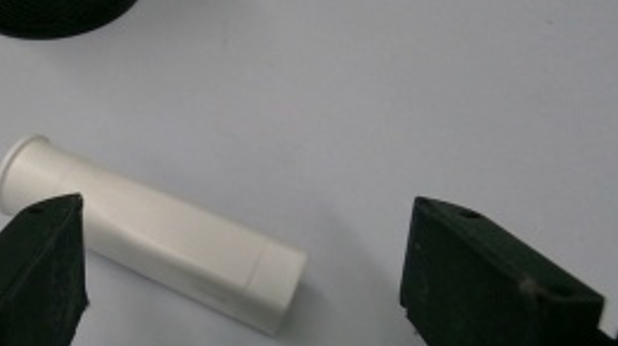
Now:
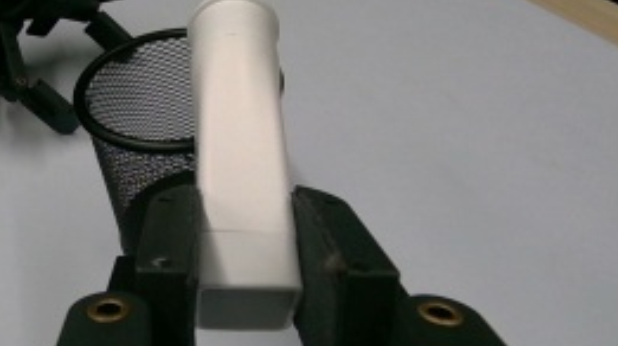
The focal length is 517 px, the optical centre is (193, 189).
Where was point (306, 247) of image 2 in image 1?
on the gripper
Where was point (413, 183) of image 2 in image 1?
out of view
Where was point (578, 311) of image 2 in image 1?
[478, 28]
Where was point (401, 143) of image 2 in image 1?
out of view
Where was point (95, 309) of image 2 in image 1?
on the gripper
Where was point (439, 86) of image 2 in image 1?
out of view
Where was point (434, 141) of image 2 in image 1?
out of view
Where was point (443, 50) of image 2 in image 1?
out of view
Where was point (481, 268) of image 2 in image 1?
out of view
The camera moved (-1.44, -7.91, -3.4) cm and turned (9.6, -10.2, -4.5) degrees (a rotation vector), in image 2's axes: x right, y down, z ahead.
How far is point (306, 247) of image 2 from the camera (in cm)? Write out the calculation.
Match in image 1: it moves with the camera, so can't triangulate
Estimated depth ~ 9.0 cm
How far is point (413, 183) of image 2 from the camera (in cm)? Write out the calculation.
Match in image 1: out of view, so can't triangulate
Estimated depth ~ 29.9 cm
